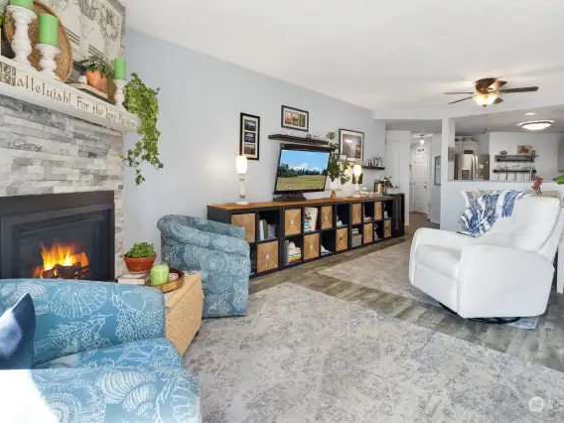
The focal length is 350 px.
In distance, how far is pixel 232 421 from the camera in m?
1.50

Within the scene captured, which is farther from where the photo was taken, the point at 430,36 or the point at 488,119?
the point at 488,119

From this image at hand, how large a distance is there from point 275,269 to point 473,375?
2.43 metres

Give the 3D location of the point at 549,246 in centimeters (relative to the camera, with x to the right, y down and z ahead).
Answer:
(199, 26, 254)

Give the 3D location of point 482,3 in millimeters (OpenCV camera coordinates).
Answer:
(1460, -1516, 2496)

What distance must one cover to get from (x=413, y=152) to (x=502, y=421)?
9.87 metres

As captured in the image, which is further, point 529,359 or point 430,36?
point 430,36

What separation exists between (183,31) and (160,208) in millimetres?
1620

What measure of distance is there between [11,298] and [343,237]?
428cm

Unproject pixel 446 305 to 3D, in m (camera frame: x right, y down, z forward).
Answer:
(1.26, 0.72, 2.63)

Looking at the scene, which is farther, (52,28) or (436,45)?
(436,45)

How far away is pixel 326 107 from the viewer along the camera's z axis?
5276 millimetres

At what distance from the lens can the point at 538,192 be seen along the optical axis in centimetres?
447

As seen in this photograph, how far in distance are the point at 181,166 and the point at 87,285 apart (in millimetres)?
2366

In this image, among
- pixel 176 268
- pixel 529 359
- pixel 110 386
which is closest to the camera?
pixel 110 386

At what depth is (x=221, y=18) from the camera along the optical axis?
2825 mm

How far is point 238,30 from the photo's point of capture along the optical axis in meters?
3.04

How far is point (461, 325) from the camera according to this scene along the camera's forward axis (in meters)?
2.54

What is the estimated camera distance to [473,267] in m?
2.40

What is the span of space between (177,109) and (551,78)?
458 centimetres

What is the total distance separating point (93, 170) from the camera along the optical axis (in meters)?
2.30

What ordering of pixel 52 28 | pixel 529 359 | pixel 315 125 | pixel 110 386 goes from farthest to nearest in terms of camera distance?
pixel 315 125 > pixel 529 359 > pixel 52 28 > pixel 110 386

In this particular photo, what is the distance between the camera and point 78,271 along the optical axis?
220 centimetres
